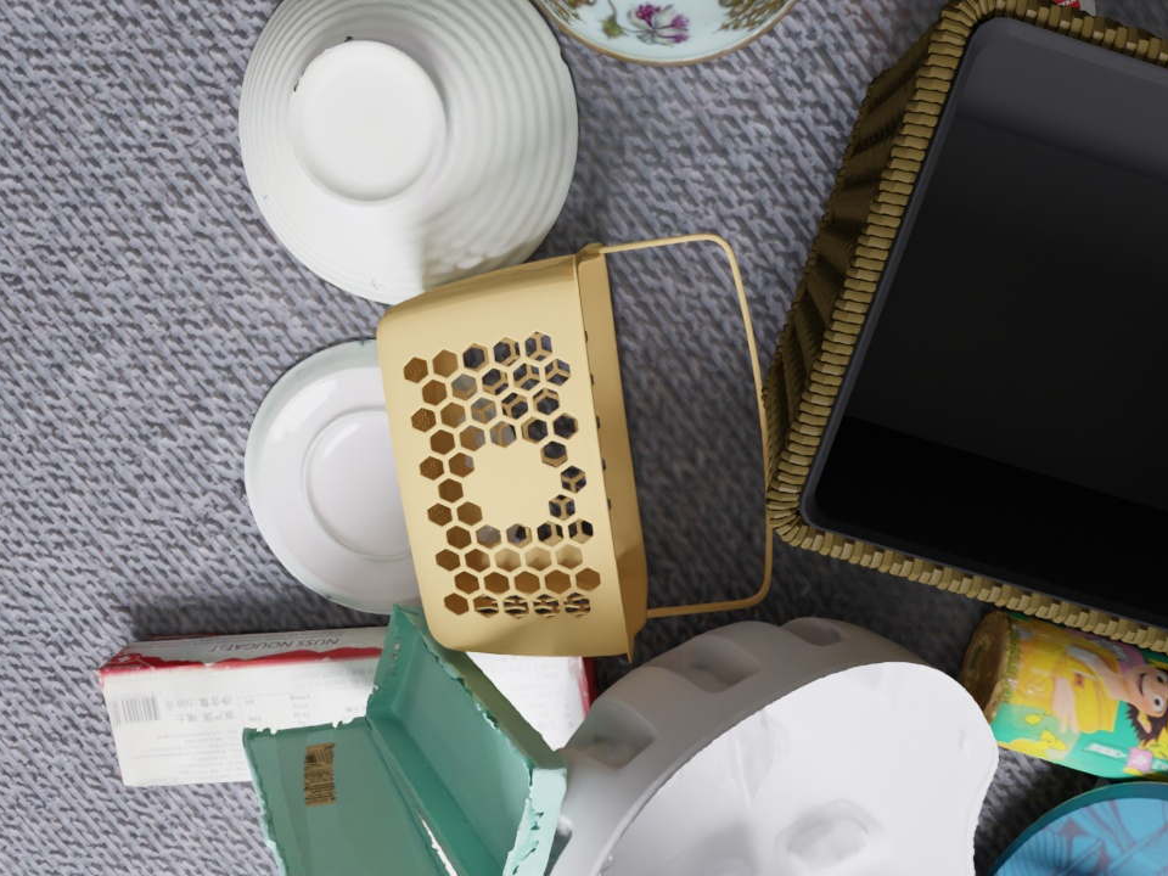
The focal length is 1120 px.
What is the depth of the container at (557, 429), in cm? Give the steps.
Opposite edges: (589, 245), (589, 657)
True size ≈ 19.5 cm
Size in pixels = 657 - 245 = 412 px
Depth = focal length × true size / size in pixels = 1120 × 19.5 / 412 = 53.0 cm
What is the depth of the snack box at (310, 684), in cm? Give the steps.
Opposite edges: (108, 719), (588, 690)
True size ≈ 26.9 cm
Size in pixels = √((588 - 108)² + (719 - 690)²) = 481 px
Depth = focal length × true size / size in pixels = 1120 × 26.9 / 481 = 62.6 cm
